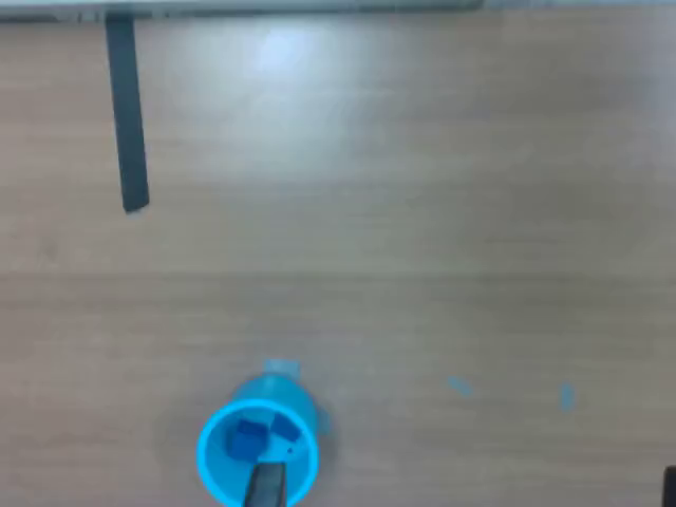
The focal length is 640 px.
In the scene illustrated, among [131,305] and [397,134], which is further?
[131,305]

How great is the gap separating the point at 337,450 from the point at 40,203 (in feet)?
1.124

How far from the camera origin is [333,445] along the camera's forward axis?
1.953ft

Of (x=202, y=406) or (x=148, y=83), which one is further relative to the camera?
(x=202, y=406)

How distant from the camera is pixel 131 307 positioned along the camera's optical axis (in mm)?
579

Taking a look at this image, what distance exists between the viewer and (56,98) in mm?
544

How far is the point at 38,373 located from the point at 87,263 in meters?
0.118

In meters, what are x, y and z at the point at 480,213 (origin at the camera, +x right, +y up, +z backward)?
(0.120, 0.035, -0.541)

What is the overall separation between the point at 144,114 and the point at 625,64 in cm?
38.8

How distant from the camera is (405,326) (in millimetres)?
566

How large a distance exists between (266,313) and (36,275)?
207mm

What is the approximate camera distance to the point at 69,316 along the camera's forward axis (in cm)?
58.5

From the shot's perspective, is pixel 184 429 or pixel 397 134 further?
pixel 184 429

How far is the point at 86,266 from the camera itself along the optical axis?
1.883 ft

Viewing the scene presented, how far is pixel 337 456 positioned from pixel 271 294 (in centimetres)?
16.5

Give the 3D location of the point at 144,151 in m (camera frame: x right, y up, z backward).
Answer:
(-0.163, 0.088, -0.549)

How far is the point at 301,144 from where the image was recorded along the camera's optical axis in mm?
538

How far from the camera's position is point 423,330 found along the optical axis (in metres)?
0.566

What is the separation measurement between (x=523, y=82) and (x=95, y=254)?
15.30 inches

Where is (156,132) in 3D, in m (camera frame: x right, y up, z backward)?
(-0.151, 0.103, -0.545)

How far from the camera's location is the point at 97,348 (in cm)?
59.0
